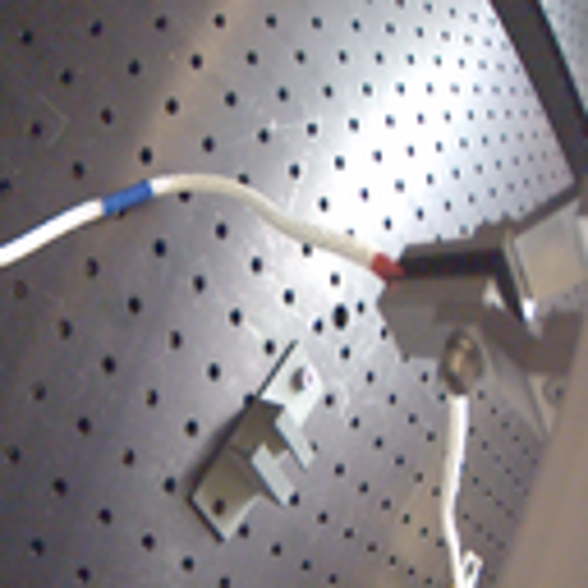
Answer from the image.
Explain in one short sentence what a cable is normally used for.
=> A cable is normally used to carry electrical power or signals.
Which of the two, the point at 397,241 or the small grey bracket @ 264,466, is further from the camera?
=> the point at 397,241
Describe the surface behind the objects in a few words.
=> A grey metal panel with many holes
Let me know the depth of the black perforated board @ 209,98.
=> 24.1 cm
From the camera, how far is the point at 89,250?
=> 20.6 cm
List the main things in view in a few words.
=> Metal bracket, white cables, grey fixture, perforated panel
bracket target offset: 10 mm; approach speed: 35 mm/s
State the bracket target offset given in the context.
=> 10 mm
